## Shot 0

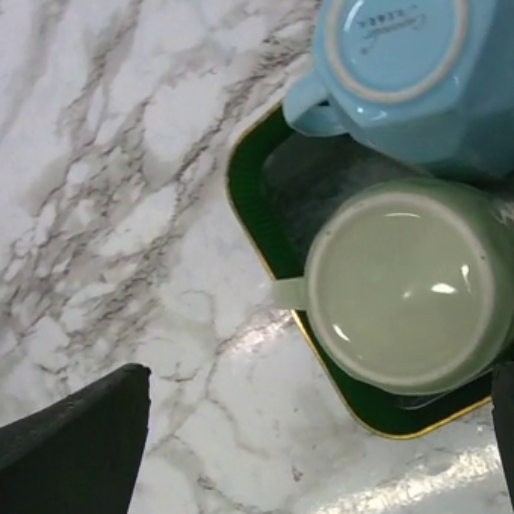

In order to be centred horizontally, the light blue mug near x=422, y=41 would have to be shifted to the left.
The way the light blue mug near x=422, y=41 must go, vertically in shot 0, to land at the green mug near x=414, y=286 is down.
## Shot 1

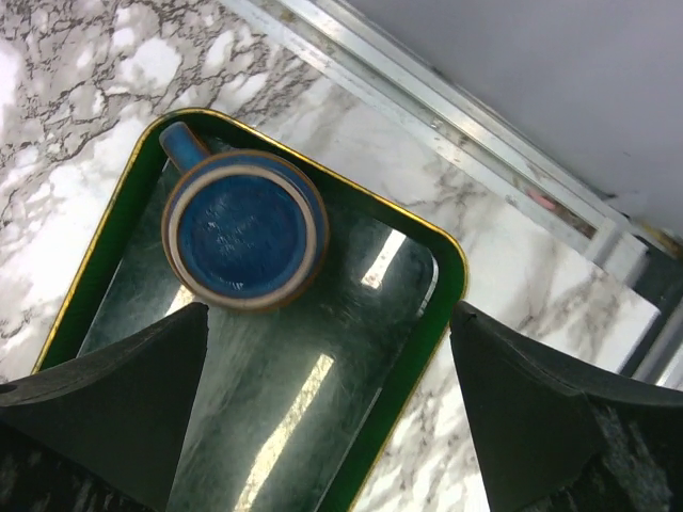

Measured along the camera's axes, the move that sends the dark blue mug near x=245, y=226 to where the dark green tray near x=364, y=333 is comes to 1.8 in right, 2.2 in down and 3.8 in forward.
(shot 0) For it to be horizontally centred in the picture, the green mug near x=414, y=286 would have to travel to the left.
